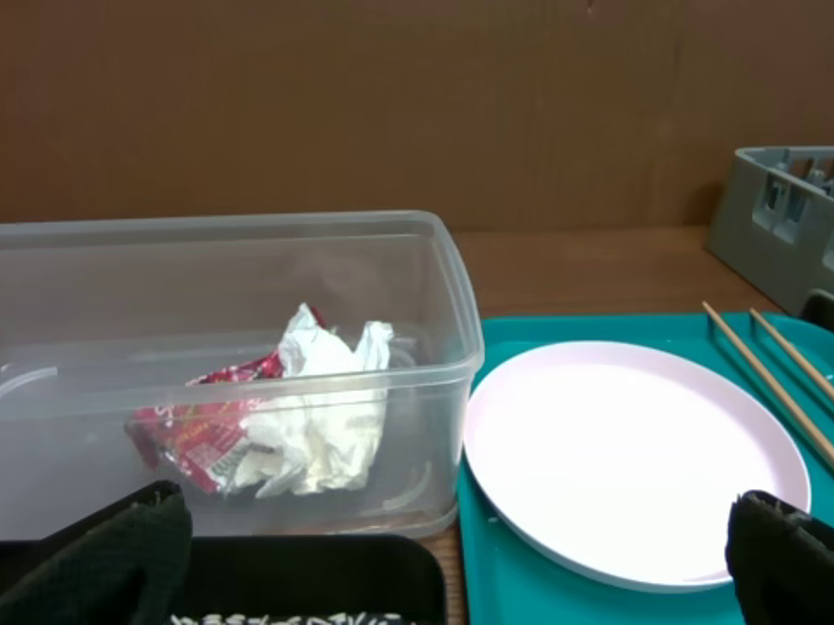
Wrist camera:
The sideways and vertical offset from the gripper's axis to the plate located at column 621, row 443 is 9.4cm to the right and 14.3cm down.
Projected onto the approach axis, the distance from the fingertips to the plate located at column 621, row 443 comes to 19.5cm.
